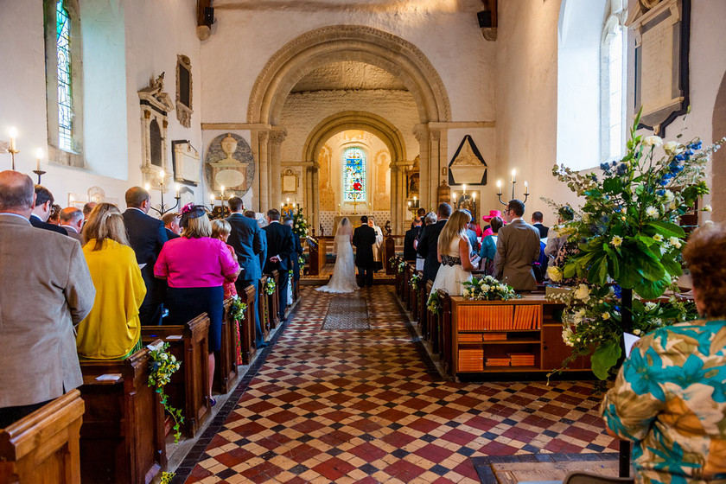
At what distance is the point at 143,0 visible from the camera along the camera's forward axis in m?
9.34

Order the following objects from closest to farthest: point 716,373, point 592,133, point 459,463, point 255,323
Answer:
point 716,373 → point 459,463 → point 255,323 → point 592,133

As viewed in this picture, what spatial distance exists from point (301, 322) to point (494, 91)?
8.74 meters

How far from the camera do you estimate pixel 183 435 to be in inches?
142

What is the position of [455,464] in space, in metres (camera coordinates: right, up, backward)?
(0.62, -1.48, -3.18)

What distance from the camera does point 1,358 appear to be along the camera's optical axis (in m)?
2.06

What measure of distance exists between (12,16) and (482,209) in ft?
34.9

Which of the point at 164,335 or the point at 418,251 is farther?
the point at 418,251

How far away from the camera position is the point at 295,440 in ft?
11.7

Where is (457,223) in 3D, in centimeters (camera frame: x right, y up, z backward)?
(109, 21, -548)

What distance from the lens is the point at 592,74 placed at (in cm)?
855

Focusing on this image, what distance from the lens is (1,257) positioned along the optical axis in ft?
6.84

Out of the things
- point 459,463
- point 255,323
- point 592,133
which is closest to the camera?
point 459,463

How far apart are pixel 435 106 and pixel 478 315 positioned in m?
9.35

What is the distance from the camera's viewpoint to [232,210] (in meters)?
6.40

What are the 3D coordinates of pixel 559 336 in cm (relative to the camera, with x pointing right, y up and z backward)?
(200, -96, -486)

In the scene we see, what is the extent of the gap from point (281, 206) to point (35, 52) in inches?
438

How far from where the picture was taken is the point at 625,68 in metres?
7.93

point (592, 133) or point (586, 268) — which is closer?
point (586, 268)

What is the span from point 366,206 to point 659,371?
2419 cm

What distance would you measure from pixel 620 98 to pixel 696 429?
8373 mm

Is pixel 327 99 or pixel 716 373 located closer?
pixel 716 373

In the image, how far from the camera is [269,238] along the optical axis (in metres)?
7.77
